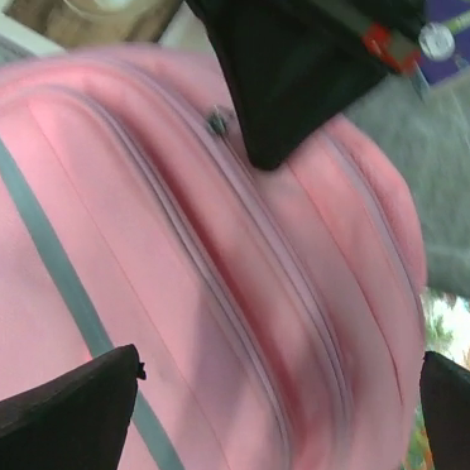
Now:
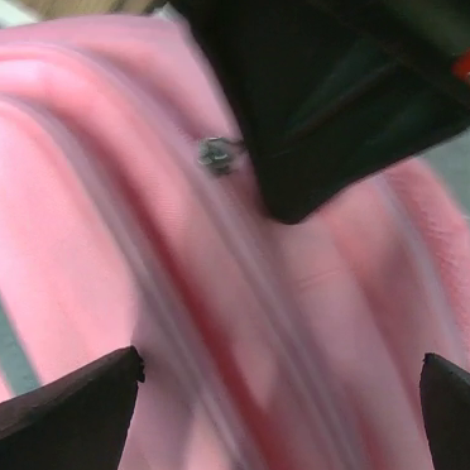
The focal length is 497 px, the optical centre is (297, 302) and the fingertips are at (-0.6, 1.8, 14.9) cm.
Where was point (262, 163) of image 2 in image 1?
[247, 125]
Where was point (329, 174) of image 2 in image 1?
[294, 131]
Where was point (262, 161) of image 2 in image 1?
[247, 123]
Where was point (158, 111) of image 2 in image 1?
[172, 96]
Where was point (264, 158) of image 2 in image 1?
[249, 121]
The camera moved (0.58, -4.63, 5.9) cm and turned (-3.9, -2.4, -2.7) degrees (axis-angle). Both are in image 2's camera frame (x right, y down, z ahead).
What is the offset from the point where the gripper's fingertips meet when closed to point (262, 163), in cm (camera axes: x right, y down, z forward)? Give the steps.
Match in image 1: (247, 125)
Lens distortion: small
Corrected for the turn = (247, 125) rotated by (3.9, 2.4, 2.7) degrees = (276, 85)
Parallax in y = 85 − 163 = -78 px
Pixels from centre = 85 − 302 = -217 px
Depth = (focal length × move down − pixels from centre × move ahead) / parallax = (497 × (-4.63) − (-217) × 5.9) / (-78) = (-2301.11 − (-1280.3)) / (-78) = -1020.81 / (-78) = 13.1 cm
Right of the camera = (x − centre x) × depth / focal length = (262 − 297) × 13.1 / 497 = -0.9 cm
Down from the camera = (y − centre y) × depth / focal length = (163 − 302) × 13.1 / 497 = -3.7 cm
From the fingertips = (right, down, depth) − fingertips = (-0.9, -3.7, 13.1) − (-0.6, 1.8, 14.9) = (-0.3, -5.5, -1.8) cm
If I closed now, would that point be between the fingertips? no
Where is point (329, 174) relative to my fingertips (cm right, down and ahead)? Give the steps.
Match in image 1: (294, 131)
Lens distortion: small
Corrected for the turn = (294, 131) rotated by (3.9, 2.4, 2.7) degrees = (324, 93)
Parallax in y = 93 − 174 = -81 px
Pixels from centre = 93 − 302 = -209 px
Depth = (focal length × move down − pixels from centre × move ahead) / parallax = (497 × (-4.63) − (-209) × 5.9) / (-81) = (-2301.11 − (-1233.1)) / (-81) = -1068.01 / (-81) = 13.2 cm
Right of the camera = (x − centre x) × depth / focal length = (329 − 297) × 13.2 / 497 = 0.8 cm
Down from the camera = (y − centre y) × depth / focal length = (174 − 302) × 13.2 / 497 = -3.4 cm
From the fingertips = (right, down, depth) − fingertips = (0.8, -3.4, 13.2) − (-0.6, 1.8, 14.9) = (1.4, -5.2, -1.7) cm
If I closed now, would that point be between the fingertips? no
